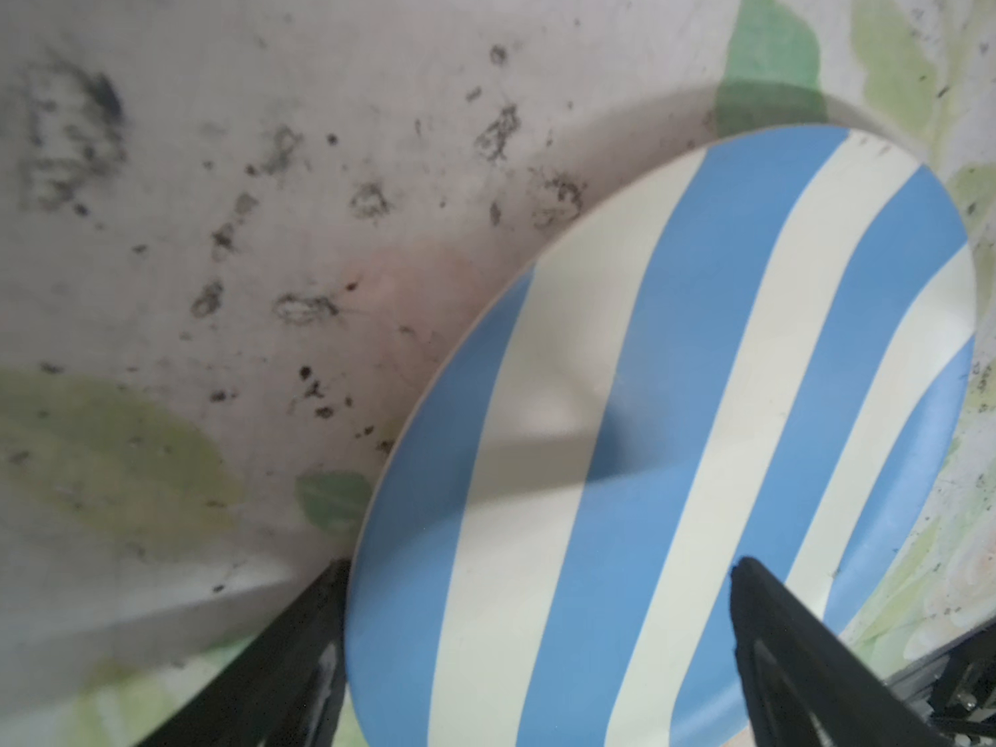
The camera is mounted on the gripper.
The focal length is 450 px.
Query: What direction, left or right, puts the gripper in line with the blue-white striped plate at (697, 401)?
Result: Right!
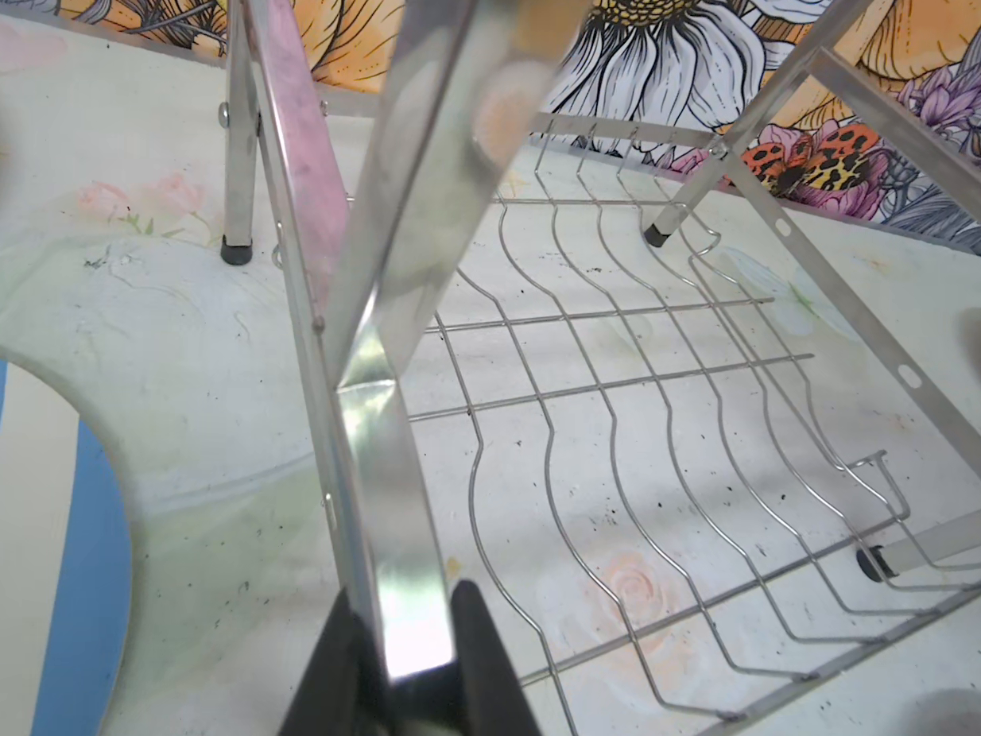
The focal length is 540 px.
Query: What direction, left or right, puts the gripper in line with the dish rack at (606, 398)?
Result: Right!
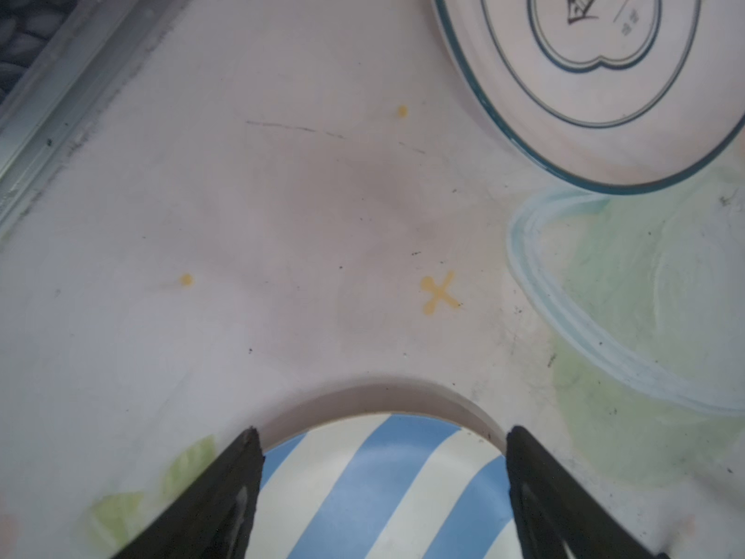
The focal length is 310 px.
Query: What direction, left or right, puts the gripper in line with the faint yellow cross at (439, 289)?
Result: Right!
